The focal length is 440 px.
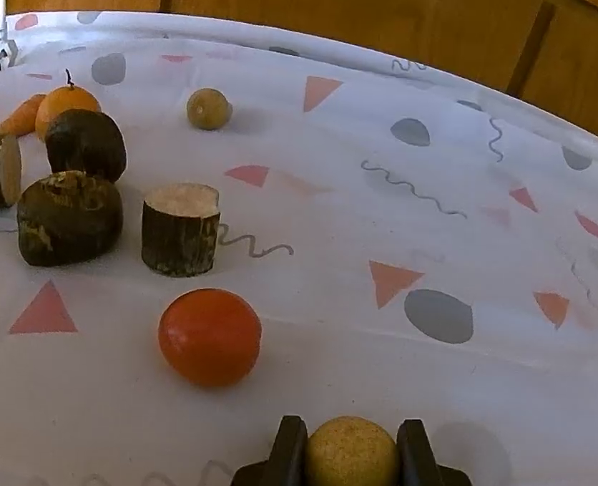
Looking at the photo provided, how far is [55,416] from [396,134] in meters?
0.269

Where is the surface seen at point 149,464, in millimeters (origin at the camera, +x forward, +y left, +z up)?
(103, 42, -57)

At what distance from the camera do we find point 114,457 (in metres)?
0.102

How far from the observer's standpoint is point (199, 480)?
0.336 feet

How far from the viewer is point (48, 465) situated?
0.095 meters

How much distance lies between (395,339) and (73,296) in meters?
0.120

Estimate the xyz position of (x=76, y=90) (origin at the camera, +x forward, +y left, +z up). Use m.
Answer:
(0.219, 0.128, 0.091)

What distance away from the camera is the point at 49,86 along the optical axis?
27.9cm

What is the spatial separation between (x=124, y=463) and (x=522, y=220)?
0.821 ft

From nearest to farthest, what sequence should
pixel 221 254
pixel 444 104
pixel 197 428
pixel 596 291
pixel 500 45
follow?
1. pixel 197 428
2. pixel 221 254
3. pixel 596 291
4. pixel 444 104
5. pixel 500 45

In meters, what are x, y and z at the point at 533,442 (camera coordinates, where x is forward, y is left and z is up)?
(0.125, -0.081, -0.068)

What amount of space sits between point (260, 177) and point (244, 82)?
0.356ft

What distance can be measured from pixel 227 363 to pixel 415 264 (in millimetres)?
106

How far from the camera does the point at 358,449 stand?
97mm

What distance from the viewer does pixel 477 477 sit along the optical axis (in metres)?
0.113

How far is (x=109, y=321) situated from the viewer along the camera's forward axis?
0.140m

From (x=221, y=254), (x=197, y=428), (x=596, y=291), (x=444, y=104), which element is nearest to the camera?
(x=197, y=428)

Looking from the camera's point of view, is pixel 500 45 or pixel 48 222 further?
pixel 500 45

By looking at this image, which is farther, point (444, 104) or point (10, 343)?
point (444, 104)

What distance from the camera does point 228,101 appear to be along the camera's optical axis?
0.296m

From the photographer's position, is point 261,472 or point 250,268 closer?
point 261,472

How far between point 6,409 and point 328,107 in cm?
26.5

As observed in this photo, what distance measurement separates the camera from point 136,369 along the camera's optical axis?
4.98 inches
